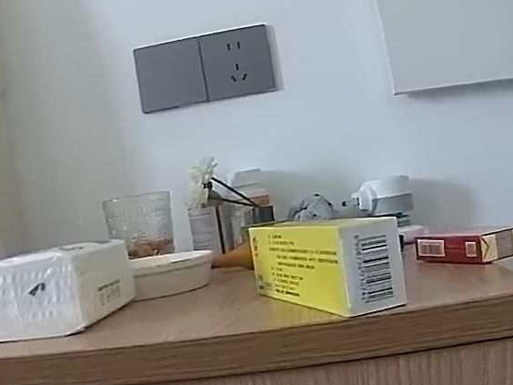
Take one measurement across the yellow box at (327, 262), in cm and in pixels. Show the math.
Physical size ≈ 5.5 cm
Edge pixels: (324, 220), (331, 313)
Size in the image = √((331 − 324)² + (313 − 220)²) = 93 px
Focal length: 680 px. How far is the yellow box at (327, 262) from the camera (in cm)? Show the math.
Distance from the camera = focal length × physical size / size in the image = 680 × 5.5 / 93 = 40.2 cm
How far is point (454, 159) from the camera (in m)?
0.768
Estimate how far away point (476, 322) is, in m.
0.359
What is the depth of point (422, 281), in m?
0.454
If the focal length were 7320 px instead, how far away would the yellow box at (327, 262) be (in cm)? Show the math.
Distance from the camera = focal length × physical size / size in the image = 7320 × 5.5 / 93 = 432.9 cm
